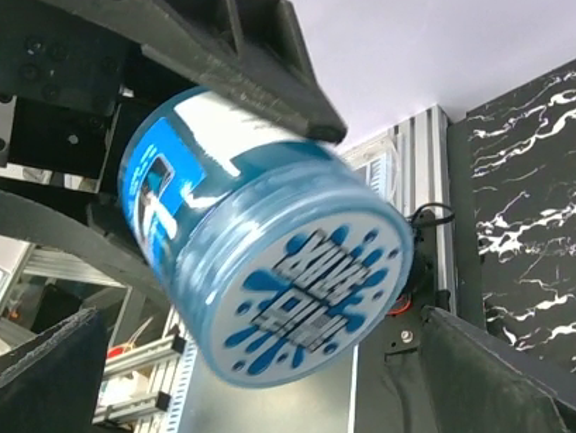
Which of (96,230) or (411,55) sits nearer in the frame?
(96,230)

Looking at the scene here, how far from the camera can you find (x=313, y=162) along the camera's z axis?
0.14 meters

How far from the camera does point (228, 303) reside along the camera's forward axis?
12.7 cm

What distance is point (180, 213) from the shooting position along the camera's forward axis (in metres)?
0.14

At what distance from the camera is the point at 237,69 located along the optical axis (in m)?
0.15

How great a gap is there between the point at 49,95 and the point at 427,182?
25.58 inches

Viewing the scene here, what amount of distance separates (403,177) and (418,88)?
0.463ft

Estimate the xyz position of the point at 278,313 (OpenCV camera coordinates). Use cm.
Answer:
(-0.3, 2.5, 13.9)

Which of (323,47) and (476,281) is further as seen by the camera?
(323,47)

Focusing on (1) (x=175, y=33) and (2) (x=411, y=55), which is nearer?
(1) (x=175, y=33)

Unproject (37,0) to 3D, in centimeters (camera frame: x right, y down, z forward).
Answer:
(-8.3, -7.1, 18.2)

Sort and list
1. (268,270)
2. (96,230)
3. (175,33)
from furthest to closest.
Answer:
(96,230)
(175,33)
(268,270)

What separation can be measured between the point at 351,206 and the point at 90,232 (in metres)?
0.11

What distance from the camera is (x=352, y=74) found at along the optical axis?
85.0cm

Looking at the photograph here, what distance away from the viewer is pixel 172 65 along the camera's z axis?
16.2 centimetres

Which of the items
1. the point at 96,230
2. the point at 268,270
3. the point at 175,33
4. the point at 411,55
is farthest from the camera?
the point at 411,55

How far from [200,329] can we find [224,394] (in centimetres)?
73.9

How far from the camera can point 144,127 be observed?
0.16 meters

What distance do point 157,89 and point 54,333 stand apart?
13.3 centimetres

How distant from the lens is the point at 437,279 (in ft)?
2.17

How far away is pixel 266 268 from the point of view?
0.13 meters

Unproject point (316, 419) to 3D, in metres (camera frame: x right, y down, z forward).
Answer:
(0.035, 0.251, 0.673)

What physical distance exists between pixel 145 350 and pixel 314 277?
952mm
